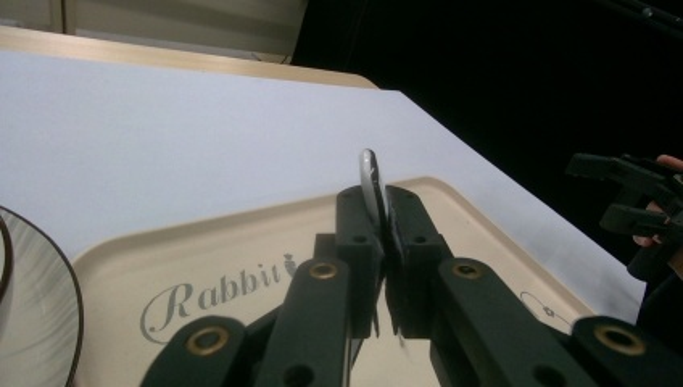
Depth of the spot at (x=612, y=176) from the viewer?
[A] 15 inches [B] 10 inches
[A] 15 inches
ok so the spot at (x=306, y=99) and the spot at (x=157, y=318), which one is further away from the camera in this shot
[A] the spot at (x=157, y=318) [B] the spot at (x=306, y=99)
[B] the spot at (x=306, y=99)
Depth ordering question: the spot at (x=266, y=55) in front of the spot at (x=281, y=262) relative to the camera?
[A] Yes [B] No
[B] No
Distance between the spot at (x=157, y=318) and the spot at (x=115, y=76) please
[A] 6 inches [B] 10 inches
[B] 10 inches
